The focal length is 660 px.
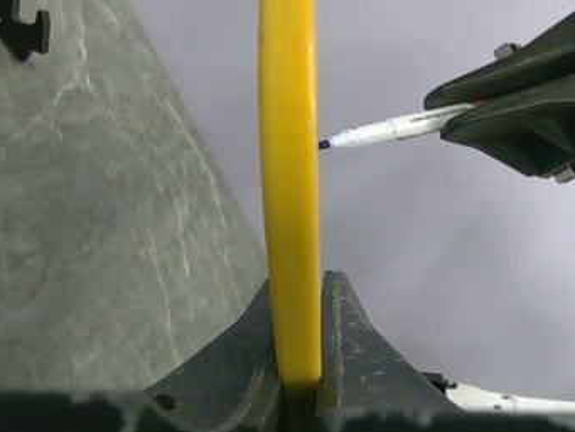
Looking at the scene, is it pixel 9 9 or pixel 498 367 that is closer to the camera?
pixel 9 9

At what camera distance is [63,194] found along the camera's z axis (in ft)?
1.55

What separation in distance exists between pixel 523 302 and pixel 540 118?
510 mm

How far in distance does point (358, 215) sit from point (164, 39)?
0.31 meters

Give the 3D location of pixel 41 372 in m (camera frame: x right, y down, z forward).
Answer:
(-0.135, 0.086, 0.376)

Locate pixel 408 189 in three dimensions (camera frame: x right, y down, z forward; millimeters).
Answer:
(140, -30, 751)

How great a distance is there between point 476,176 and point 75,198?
44.2 centimetres

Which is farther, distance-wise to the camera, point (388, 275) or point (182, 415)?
point (388, 275)

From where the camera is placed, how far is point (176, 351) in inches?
19.80

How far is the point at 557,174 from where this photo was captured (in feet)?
1.05

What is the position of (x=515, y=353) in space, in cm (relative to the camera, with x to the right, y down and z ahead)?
(26.9, 16.2, 76.1)

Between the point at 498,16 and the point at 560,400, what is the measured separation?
44.6 cm

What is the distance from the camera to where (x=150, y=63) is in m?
0.72

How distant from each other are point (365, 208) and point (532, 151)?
1.506 ft

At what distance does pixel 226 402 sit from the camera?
7.9 centimetres

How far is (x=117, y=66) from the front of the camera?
644 millimetres

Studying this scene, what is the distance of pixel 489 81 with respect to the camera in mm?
277

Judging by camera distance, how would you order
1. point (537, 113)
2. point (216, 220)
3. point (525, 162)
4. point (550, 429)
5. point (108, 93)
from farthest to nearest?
point (216, 220), point (108, 93), point (525, 162), point (537, 113), point (550, 429)

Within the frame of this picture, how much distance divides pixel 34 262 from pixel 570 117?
0.32 metres

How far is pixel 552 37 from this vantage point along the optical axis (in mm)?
280

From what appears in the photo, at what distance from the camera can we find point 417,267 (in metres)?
0.77

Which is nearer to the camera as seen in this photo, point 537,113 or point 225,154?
point 537,113

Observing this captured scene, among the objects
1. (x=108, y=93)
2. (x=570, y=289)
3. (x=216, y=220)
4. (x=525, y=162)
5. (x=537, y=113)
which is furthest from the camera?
(x=570, y=289)
